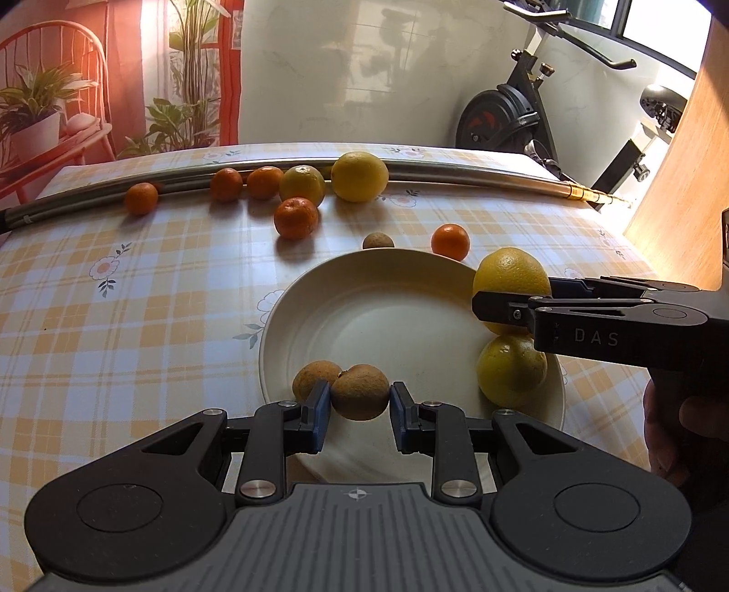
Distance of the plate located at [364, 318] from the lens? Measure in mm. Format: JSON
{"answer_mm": 243}

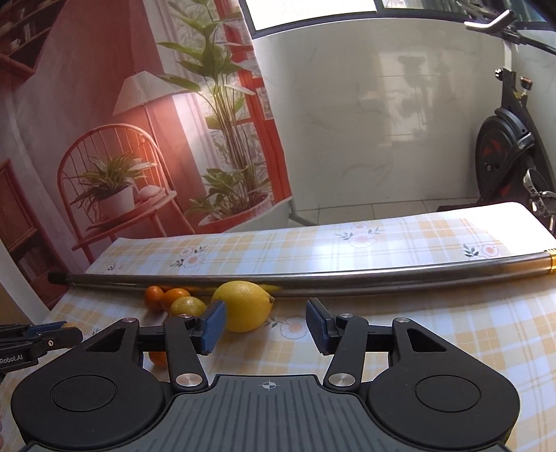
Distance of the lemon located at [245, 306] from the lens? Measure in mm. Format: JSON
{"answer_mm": 248}

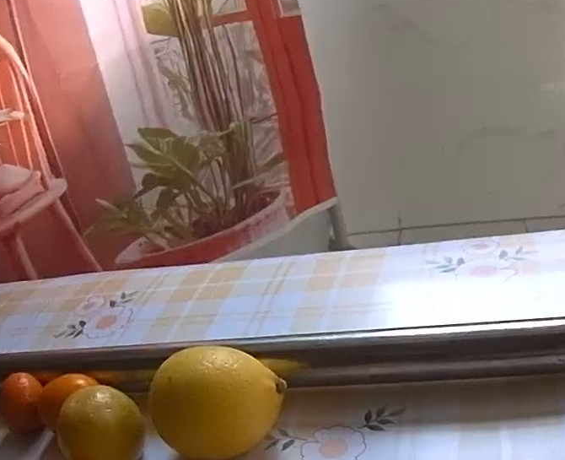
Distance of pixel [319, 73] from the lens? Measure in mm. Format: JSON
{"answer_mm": 1346}

